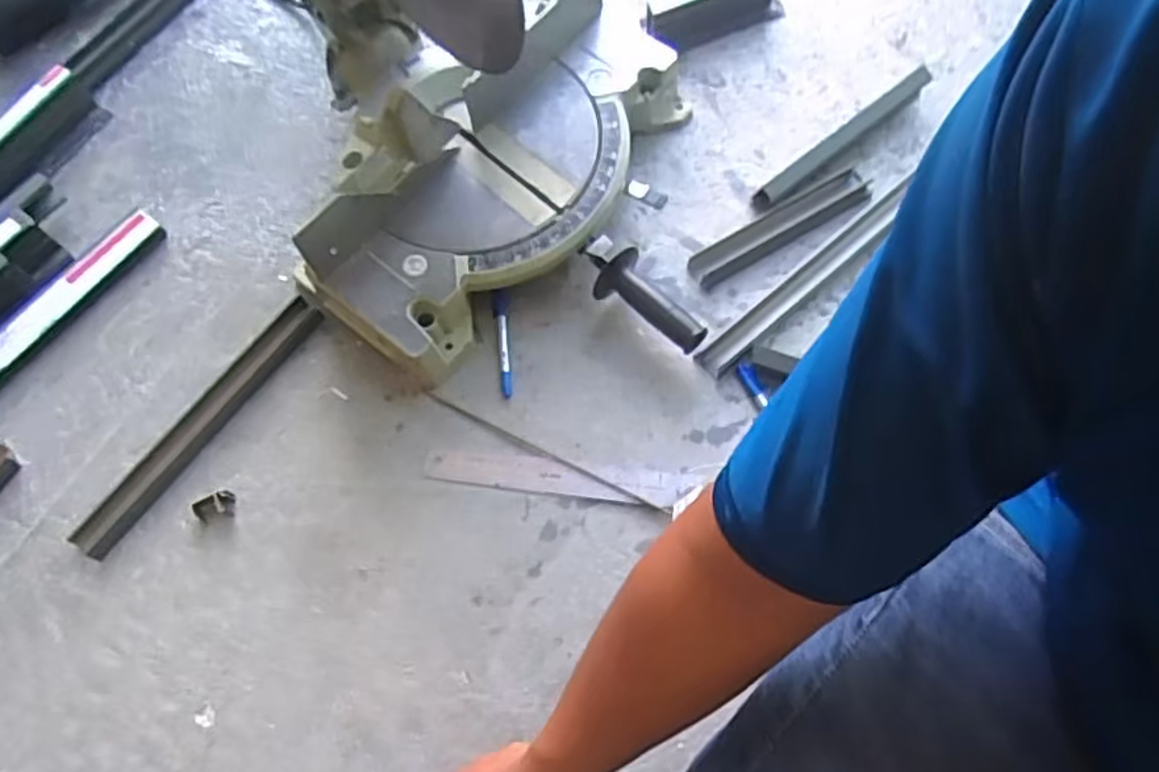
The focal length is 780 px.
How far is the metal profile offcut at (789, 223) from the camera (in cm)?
86.7
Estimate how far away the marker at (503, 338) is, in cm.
83.3
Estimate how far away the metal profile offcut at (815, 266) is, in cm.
84.3
